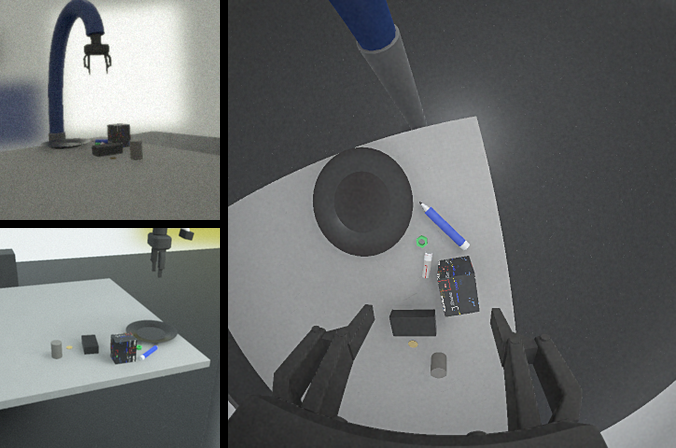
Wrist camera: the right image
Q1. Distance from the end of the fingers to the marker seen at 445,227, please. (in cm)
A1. 27 centimetres

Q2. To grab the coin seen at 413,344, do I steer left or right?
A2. left

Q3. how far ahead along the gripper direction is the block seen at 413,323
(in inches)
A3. 10 inches

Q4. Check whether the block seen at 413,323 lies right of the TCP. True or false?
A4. false

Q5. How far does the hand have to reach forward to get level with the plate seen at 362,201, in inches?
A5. 11 inches

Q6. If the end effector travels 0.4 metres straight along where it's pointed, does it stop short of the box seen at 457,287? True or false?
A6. false

